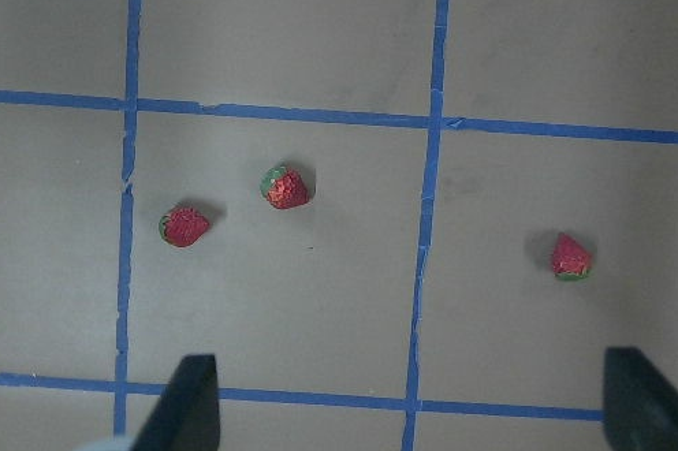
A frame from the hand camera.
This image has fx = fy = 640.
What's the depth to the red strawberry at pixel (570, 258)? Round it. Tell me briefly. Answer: Looks like 49 cm.
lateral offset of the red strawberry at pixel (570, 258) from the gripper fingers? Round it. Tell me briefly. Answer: Close to 15 cm to the right.
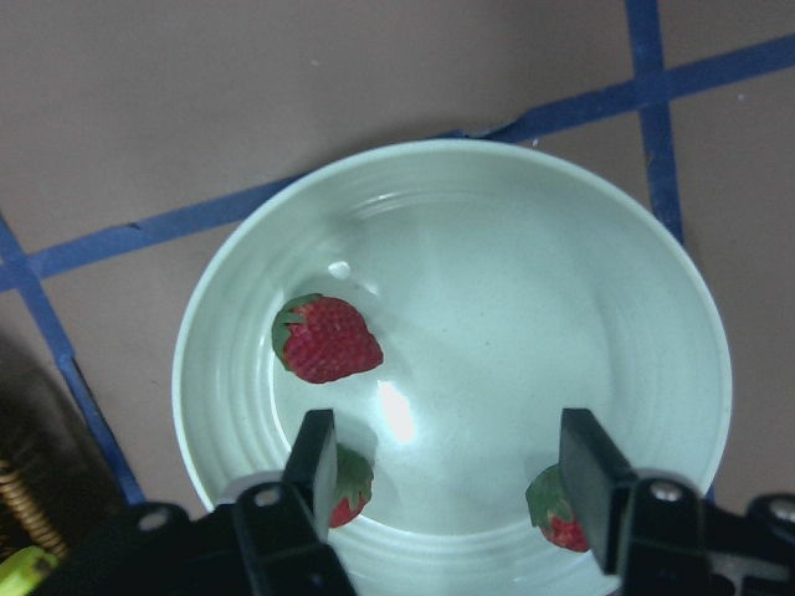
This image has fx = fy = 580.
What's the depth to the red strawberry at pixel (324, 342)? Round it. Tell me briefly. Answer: Looks like 19 cm.
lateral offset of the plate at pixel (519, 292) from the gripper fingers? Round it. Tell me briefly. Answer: Close to 3 cm to the right.
